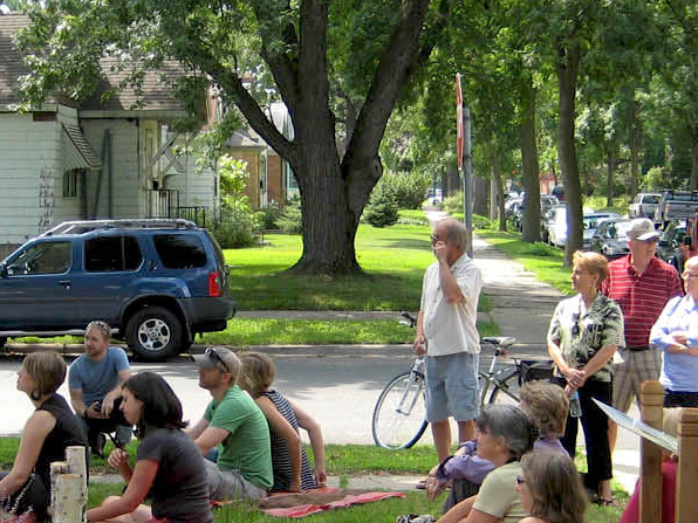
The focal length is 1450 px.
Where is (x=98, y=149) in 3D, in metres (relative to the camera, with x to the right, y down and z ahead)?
(-6.47, -2.90, 37.55)

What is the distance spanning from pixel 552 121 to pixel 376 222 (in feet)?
32.1

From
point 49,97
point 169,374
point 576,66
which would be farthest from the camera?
point 576,66

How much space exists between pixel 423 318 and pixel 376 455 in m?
2.07

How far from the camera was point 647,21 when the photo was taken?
23.5 meters

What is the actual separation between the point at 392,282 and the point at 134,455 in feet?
65.6

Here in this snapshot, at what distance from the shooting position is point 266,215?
6301cm

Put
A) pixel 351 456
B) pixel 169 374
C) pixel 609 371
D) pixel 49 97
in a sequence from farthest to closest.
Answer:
pixel 49 97
pixel 169 374
pixel 351 456
pixel 609 371

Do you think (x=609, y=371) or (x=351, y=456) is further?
(x=351, y=456)

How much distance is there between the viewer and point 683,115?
34.7 metres

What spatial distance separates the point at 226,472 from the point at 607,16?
15.7m

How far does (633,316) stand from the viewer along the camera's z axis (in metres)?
9.92

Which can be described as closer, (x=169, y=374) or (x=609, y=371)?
(x=609, y=371)

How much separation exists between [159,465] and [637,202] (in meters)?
54.7

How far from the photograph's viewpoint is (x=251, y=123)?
2961 cm

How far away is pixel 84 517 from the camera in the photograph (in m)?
5.33

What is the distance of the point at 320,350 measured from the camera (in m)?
20.9

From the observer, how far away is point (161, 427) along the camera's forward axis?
784 cm

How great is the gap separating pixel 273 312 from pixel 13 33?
13009mm

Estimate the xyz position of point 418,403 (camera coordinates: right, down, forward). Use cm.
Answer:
(60, 122, 1254)

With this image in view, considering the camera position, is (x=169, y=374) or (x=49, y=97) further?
(x=49, y=97)

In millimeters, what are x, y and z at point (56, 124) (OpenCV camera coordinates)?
(-6853, -3208, 34027)

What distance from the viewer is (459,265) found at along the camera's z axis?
394 inches
